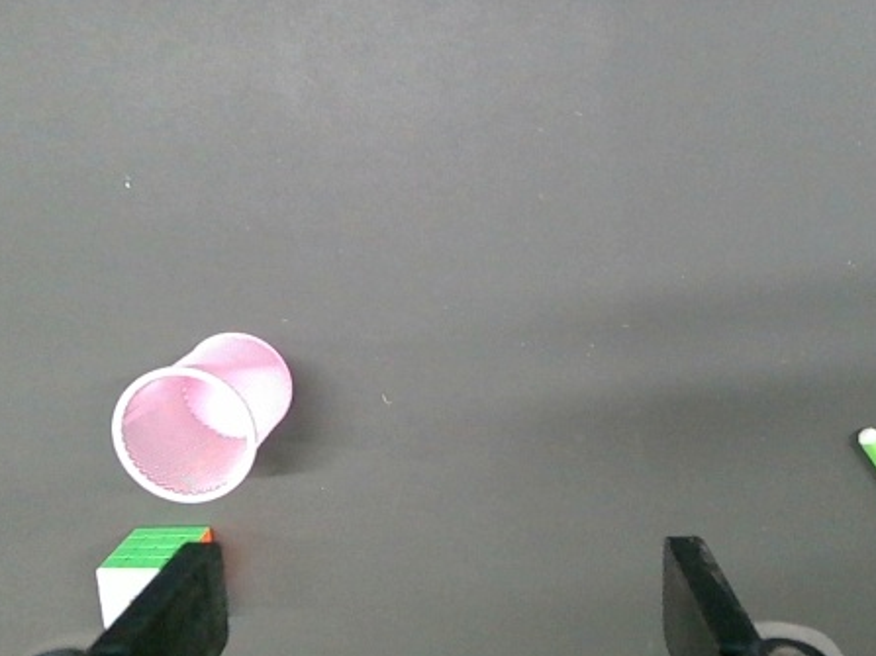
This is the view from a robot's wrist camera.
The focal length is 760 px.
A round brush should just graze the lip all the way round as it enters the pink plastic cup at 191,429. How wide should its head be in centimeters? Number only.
8
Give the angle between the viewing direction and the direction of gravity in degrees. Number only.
16
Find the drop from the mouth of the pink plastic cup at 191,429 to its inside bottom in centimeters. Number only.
9
